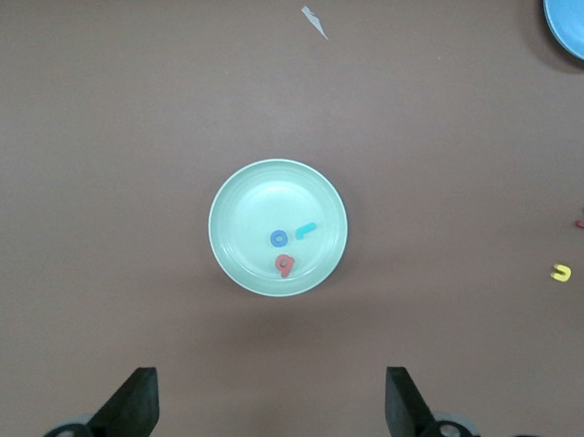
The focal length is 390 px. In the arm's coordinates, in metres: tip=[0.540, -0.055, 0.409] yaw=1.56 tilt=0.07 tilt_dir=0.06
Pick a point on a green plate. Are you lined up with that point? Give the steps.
Green plate: pixel (276, 210)
Spot straight below the gripper: (289, 228)
Offset right in the image ≈ -0.019 m
Offset up in the image ≈ 0.029 m
Image right, in the arm's axes = (cos(yaw), sin(yaw)) = (cos(1.56), sin(1.56)) = (0.011, 1.000)
Image up, in the arm's axes = (-sin(yaw), cos(yaw)) = (-1.000, 0.011)
Move = offset right · image right + offset up · image up = -0.019 · (0.011, 1.000) + 0.029 · (-1.000, 0.011) = (-0.029, -0.019) m
New position = tip + move = (0.540, -0.055) + (-0.029, -0.019) = (0.511, -0.074) m
Distance to move = √((-0.029)² + (-0.019)²) = 0.035 m
Lined up (within 0.02 m)? 0.035 ≥ 0.02, so no
